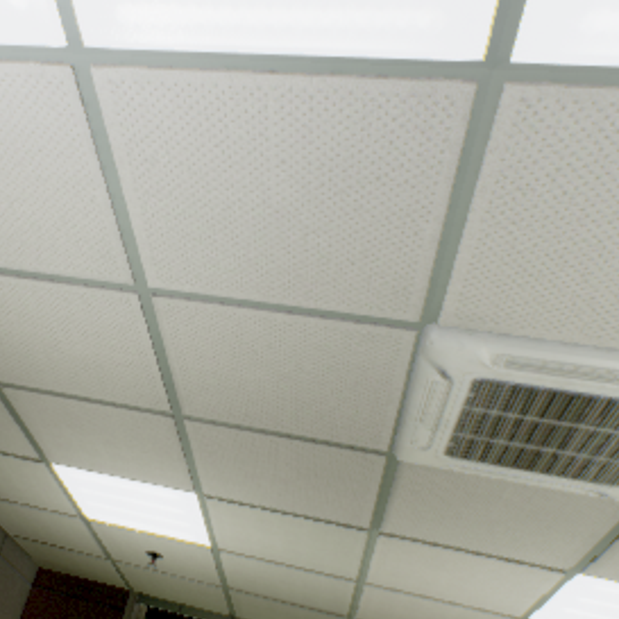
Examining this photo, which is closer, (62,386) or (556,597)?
(62,386)

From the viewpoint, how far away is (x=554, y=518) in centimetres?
359

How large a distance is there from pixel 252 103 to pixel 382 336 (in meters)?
1.05

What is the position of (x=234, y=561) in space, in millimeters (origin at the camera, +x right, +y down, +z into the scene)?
(-569, 1828, 5205)

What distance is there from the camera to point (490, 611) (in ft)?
16.2

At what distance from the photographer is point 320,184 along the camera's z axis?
208 cm

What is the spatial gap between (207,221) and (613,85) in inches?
43.6

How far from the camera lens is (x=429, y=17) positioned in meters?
1.65

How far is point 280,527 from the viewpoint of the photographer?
14.5 feet

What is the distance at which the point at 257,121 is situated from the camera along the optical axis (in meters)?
1.93

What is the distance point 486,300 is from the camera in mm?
2395

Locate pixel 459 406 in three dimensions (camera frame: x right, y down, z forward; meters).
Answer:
(0.51, 0.36, 2.83)

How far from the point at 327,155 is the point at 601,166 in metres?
0.64

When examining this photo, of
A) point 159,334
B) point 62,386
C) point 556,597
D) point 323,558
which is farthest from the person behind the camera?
point 323,558

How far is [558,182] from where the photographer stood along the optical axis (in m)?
1.98

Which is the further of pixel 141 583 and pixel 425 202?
pixel 141 583

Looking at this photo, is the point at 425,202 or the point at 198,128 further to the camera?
the point at 425,202

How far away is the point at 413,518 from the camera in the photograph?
391 cm

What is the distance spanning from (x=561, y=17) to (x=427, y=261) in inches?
32.1

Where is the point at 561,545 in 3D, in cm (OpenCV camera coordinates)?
(117, 115, 383)

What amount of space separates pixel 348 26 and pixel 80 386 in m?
2.29

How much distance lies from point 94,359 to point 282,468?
1158 mm

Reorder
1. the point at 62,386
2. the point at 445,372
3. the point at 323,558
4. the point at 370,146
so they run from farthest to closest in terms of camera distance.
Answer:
the point at 323,558, the point at 62,386, the point at 445,372, the point at 370,146
